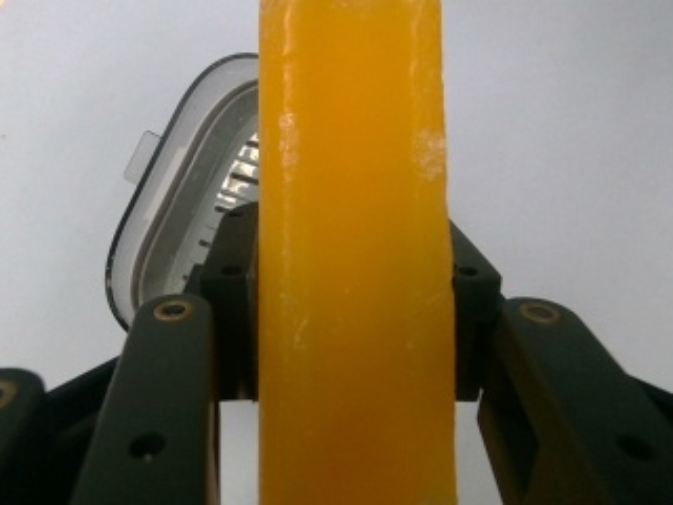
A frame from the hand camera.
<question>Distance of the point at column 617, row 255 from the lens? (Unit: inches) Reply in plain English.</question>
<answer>The point at column 617, row 255 appears at a camera distance of 8.5 inches.</answer>
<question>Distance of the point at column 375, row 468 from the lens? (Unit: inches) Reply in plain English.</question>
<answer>The point at column 375, row 468 appears at a camera distance of 2.8 inches.</answer>
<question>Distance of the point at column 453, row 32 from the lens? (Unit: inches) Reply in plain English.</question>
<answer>The point at column 453, row 32 appears at a camera distance of 9.4 inches.</answer>
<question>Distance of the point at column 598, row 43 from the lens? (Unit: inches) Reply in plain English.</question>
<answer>The point at column 598, row 43 appears at a camera distance of 9.4 inches.</answer>
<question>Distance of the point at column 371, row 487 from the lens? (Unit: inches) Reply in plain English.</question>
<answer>The point at column 371, row 487 appears at a camera distance of 2.8 inches.</answer>
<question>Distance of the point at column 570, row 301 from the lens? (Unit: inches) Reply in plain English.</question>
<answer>The point at column 570, row 301 appears at a camera distance of 8.4 inches.</answer>
